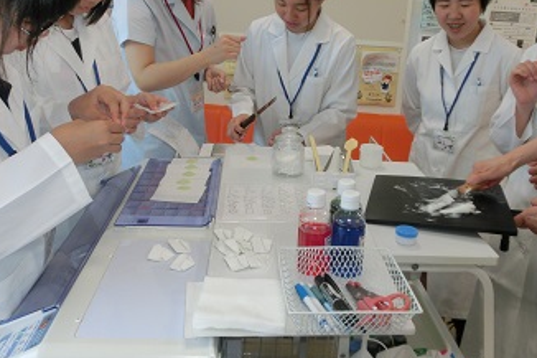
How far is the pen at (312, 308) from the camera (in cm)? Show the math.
Opposite edges: (296, 283), (331, 328)
Physical size across the line of sight ≈ 8.6 cm
Apparent size = √((331 - 296)² + (328 - 283)²) = 57 px
Focal length ≈ 570 px
Depth = focal length · physical size / apparent size = 570 · 8.6 / 57 = 86.0 cm
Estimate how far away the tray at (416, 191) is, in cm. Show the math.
Opposite edges: (368, 197), (512, 212)
Physical size across the line of sight ≈ 33.5 cm
Apparent size = √((512 - 368)² + (212 - 197)²) = 145 px
Depth = focal length · physical size / apparent size = 570 · 33.5 / 145 = 131.7 cm
